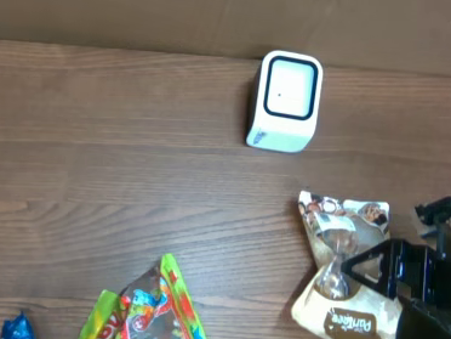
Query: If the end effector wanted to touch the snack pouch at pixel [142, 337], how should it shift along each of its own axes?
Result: left 51 mm, down 281 mm and forward 250 mm
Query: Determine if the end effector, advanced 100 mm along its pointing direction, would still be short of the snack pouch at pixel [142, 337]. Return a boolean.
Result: true
